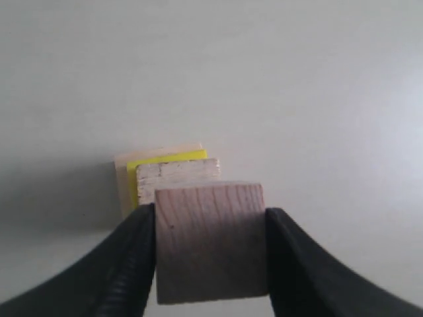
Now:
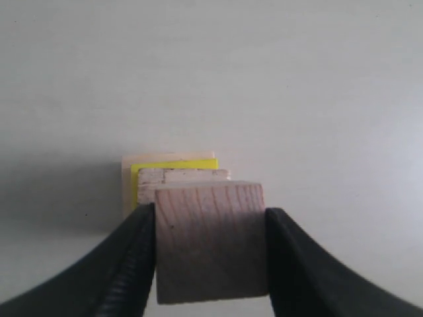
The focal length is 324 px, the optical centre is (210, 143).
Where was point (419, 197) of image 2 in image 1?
[394, 166]
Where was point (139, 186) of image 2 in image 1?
[139, 181]
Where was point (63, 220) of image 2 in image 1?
[62, 223]
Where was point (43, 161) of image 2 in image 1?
[37, 168]
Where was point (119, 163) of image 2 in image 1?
[112, 162]
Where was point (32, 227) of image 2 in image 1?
[33, 232]
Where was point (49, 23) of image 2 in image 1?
[27, 32]
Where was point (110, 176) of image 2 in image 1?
[103, 175]
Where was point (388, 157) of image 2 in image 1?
[363, 132]
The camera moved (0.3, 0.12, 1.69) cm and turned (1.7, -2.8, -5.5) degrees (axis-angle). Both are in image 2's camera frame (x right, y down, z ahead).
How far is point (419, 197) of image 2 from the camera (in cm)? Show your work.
In image 1: (394, 166)
Lens distortion: small
Corrected for the turn = (394, 166) rotated by (-1.7, 2.8, 5.5) degrees = (413, 195)
Shift in x = 413 − 419 = -6 px, too small to triangulate
Depth ≈ 41.1 cm
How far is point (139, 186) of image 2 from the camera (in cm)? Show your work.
In image 1: (139, 181)
Lens distortion: small
Corrected for the turn = (139, 181) rotated by (-1.7, 2.8, 5.5) degrees = (151, 184)
Shift in x = 151 − 139 = 12 px
Pixels from centre = 151 − 210 = -59 px
Depth = (focal length × move right − pixels from centre × move ahead) ÷ shift = (324 × 0.3 − (-59) × 1.69) ÷ 12 = (97.2 − (-99.71)) ÷ 12 = 196.91 ÷ 12 = 16.4 cm
